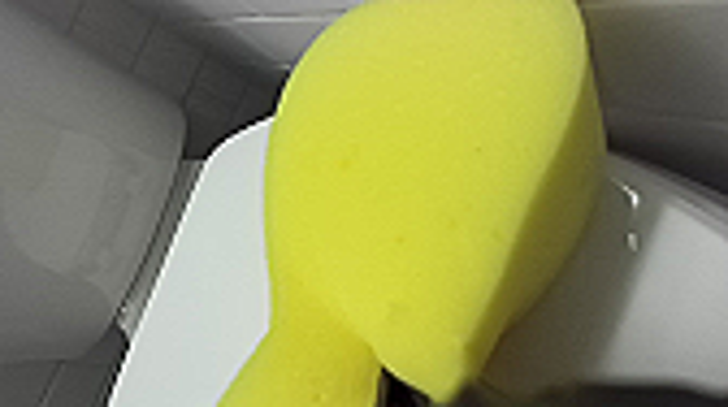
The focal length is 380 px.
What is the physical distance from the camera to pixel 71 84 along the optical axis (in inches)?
14.01

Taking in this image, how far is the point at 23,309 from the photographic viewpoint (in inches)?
14.85

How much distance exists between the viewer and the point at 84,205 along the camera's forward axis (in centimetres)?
37.6

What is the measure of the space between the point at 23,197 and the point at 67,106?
92 mm

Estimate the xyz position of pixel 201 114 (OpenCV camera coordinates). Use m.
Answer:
(-0.211, -0.128, 0.524)

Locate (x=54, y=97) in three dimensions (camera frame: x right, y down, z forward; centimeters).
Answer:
(-27.6, -10.1, 34.6)

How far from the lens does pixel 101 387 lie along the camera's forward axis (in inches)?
24.52

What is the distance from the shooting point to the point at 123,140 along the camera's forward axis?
1.276 ft

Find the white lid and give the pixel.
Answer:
(205, 292)

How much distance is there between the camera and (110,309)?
423 millimetres

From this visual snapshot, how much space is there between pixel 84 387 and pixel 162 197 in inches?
16.52

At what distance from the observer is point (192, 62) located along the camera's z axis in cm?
50.0

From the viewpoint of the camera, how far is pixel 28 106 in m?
0.333

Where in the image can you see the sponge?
(435,205)

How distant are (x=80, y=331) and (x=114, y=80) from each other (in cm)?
27.8

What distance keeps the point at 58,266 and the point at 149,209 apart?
3.90 inches
